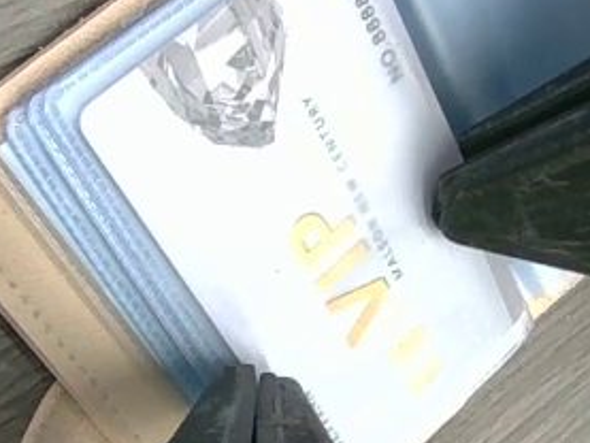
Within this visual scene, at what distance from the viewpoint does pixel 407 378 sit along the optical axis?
16.9 centimetres

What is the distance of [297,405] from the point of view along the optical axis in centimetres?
12.7

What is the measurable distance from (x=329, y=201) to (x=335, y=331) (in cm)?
2.3

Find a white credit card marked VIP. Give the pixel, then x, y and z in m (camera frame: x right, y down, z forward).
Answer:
(305, 197), at (0.002, -0.004, 0.150)

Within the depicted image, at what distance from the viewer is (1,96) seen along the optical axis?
0.128 m

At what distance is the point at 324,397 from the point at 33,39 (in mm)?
76

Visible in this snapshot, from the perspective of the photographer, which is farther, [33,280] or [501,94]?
[501,94]

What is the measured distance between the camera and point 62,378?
0.137 m

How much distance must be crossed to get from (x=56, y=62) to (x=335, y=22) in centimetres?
4.4

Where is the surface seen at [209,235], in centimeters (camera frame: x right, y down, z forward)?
(-1.3, 0.2, 14.2)

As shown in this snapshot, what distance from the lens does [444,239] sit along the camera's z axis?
16.8cm

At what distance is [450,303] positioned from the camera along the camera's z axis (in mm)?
172

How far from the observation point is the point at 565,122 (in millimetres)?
147

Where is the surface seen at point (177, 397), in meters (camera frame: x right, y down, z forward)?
(-0.019, 0.028, 0.146)

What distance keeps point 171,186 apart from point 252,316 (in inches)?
1.02

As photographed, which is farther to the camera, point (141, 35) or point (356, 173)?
point (356, 173)

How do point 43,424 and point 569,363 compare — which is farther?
point 569,363

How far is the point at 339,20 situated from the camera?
0.147m
